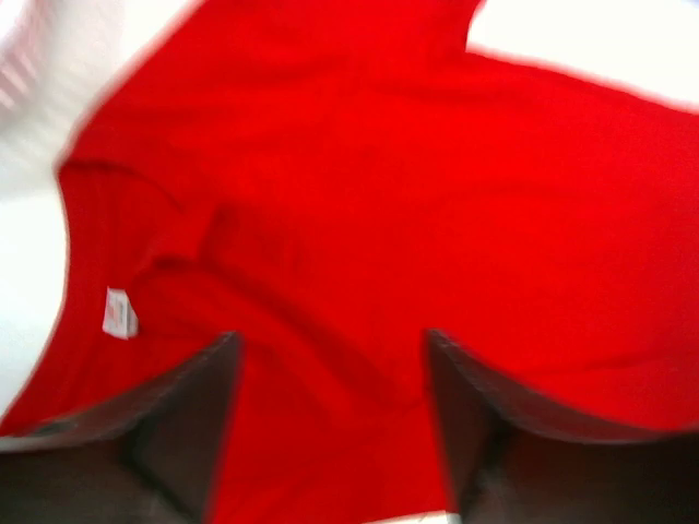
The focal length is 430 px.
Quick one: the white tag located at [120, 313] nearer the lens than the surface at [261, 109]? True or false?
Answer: true
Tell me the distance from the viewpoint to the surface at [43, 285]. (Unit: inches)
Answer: 9.6 in
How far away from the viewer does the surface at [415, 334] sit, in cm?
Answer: 31.1 cm
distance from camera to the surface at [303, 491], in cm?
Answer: 27.0 cm
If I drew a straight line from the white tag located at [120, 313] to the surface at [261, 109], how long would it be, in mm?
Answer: 161 mm
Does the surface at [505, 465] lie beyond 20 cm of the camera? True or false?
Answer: false
